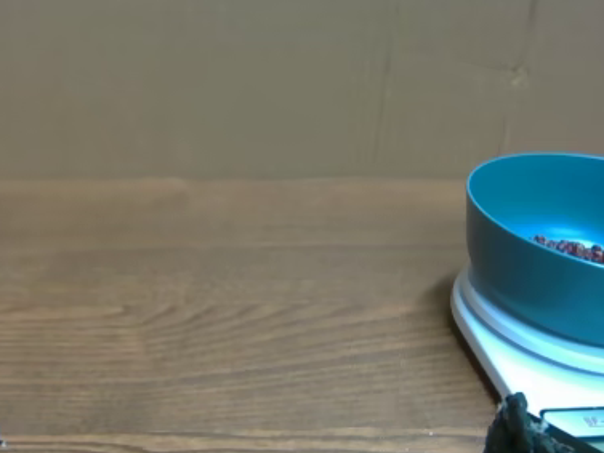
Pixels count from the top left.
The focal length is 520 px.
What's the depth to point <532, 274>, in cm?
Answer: 30 centimetres
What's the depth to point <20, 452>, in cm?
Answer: 27 centimetres
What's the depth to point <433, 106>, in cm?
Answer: 61 centimetres
